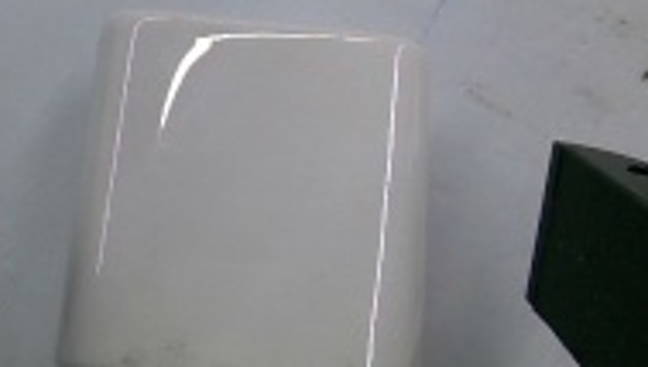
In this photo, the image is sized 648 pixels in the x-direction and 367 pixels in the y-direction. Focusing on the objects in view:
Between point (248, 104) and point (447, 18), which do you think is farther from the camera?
point (447, 18)

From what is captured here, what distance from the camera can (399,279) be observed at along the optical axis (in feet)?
0.331

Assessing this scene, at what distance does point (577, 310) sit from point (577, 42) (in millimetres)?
61

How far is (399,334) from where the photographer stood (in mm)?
99

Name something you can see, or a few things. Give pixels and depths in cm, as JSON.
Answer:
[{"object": "white charger plug", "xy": [241, 200], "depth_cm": 9.8}]

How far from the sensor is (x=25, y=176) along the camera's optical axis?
0.377 feet

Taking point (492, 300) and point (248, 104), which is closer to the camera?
point (248, 104)

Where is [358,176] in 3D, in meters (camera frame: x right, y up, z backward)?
(0.004, 0.001, -0.102)

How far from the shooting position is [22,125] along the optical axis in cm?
11.7

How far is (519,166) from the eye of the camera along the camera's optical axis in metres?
0.133

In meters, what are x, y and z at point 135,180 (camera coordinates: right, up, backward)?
(-0.025, 0.000, -0.096)

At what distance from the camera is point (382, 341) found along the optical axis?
0.098 meters

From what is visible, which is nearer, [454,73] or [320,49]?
[320,49]

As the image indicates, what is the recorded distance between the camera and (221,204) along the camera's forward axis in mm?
98

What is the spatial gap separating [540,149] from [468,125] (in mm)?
13

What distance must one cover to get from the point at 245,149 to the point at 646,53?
82 millimetres

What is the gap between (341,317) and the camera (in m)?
0.098
